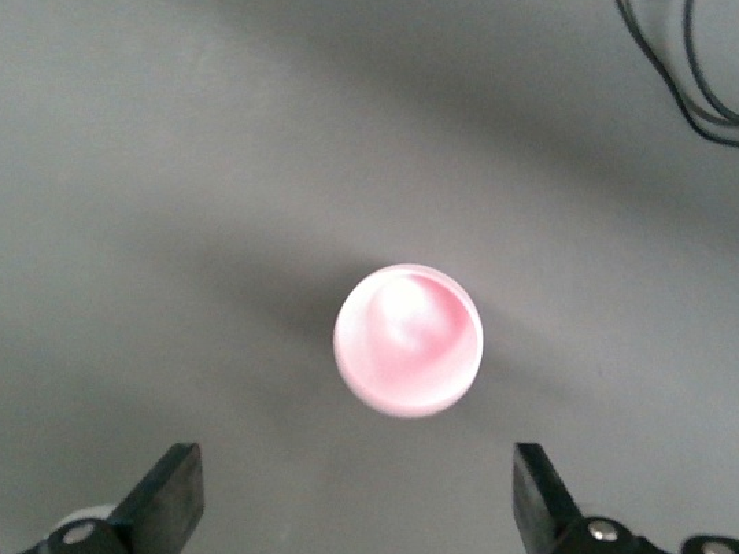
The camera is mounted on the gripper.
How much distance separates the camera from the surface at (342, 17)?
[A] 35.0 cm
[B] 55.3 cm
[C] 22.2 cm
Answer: A
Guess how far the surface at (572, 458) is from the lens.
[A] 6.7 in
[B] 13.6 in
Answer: B
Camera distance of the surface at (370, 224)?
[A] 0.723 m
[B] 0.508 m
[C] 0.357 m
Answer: C
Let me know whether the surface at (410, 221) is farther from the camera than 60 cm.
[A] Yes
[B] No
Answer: B
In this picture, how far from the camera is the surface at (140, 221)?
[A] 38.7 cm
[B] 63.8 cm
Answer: A
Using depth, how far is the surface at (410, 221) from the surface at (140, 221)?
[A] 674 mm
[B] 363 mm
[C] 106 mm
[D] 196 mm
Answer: D
